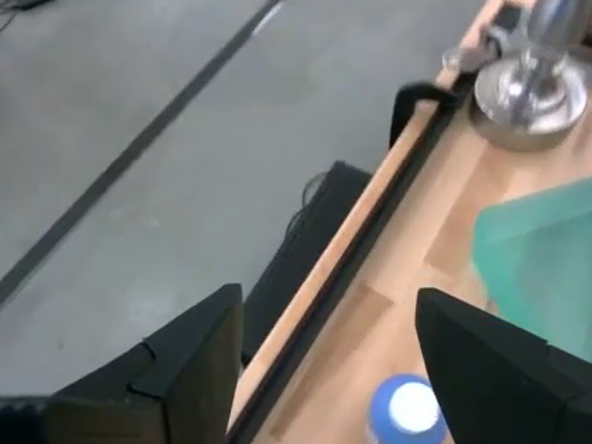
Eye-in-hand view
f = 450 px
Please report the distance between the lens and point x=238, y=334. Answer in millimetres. Approximately 99 mm
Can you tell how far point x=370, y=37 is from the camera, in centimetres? Approximately 188.7 cm
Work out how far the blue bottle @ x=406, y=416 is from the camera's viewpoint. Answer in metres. Approximately 0.263 m
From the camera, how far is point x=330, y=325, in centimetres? Approximately 46.1 cm
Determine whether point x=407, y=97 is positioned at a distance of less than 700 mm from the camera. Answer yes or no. Yes
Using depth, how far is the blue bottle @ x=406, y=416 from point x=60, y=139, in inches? Approximately 74.8 in
